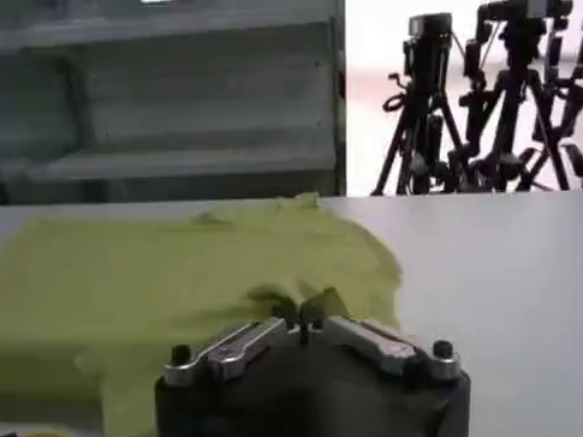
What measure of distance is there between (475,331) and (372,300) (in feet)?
0.289

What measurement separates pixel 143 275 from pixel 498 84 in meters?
1.107

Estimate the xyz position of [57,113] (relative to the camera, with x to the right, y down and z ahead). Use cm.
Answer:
(-78.0, -34.9, 131.8)

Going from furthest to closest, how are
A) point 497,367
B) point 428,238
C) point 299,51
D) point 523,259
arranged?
point 299,51, point 428,238, point 523,259, point 497,367

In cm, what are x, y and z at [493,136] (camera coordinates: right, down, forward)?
(60.9, -24.7, 120.2)

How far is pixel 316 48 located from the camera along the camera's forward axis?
1308mm

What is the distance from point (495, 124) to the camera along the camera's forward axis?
120.1 cm

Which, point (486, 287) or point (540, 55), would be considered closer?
point (486, 287)

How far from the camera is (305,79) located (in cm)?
134.5

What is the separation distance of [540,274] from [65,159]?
4.413 ft

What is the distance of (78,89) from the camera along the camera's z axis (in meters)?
1.409

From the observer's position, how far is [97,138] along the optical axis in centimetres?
147.5

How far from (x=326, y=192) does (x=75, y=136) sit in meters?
0.915

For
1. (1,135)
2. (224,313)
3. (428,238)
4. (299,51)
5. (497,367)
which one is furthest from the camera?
(299,51)

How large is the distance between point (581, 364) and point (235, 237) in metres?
0.369

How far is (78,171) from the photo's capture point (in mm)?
1153

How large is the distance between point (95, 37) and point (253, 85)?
1.676 ft

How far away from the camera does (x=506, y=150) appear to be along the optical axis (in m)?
1.176

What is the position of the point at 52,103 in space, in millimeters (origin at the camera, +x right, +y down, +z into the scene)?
(-785, -376, 1300)

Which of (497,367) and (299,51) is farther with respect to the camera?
(299,51)

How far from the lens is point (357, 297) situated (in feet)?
1.202

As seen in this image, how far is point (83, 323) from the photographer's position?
0.355m

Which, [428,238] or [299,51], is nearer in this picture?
[428,238]
